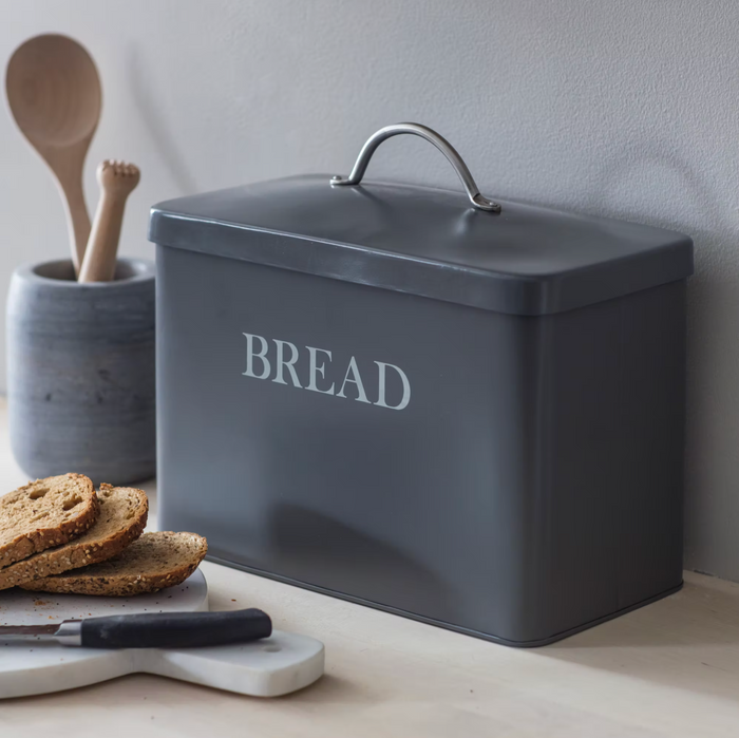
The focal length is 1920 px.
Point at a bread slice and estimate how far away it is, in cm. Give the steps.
Pixel: (132, 568)
Opposite edges: (22, 587), (206, 549)
Span in the image = sqrt((206 - 22)^2 + (587 - 549)^2) = 188 px
True span ≈ 11.1 cm
Distance from the camera = focal length * true span / span in the image = 1920 * 11.1 / 188 = 113.4 cm
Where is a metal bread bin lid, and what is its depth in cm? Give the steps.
Pixel: (428, 238)
Opposite edges: (153, 208), (689, 267)
Span in the image = sqrt((689 - 153)^2 + (267 - 208)^2) = 539 px
True span ≈ 31.8 cm
Distance from the camera = focal length * true span / span in the image = 1920 * 31.8 / 539 = 113.3 cm
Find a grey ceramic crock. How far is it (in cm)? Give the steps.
Pixel: (82, 373)
Opposite edges: (68, 261), (95, 483)
Span in the image = sqrt((95 - 68)^2 + (483 - 261)^2) = 224 px
True span ≈ 15.9 cm
Distance from the camera = focal length * true span / span in the image = 1920 * 15.9 / 224 = 136.3 cm
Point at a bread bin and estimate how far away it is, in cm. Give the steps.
Pixel: (424, 398)
Opposite edges: (158, 305), (682, 487)
Span in the image = sqrt((682 - 158)^2 + (487 - 305)^2) = 555 px
True span ≈ 32.7 cm
Distance from the camera = focal length * true span / span in the image = 1920 * 32.7 / 555 = 113.1 cm
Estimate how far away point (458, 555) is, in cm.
111.7
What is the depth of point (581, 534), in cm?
111.3
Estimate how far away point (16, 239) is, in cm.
159.9
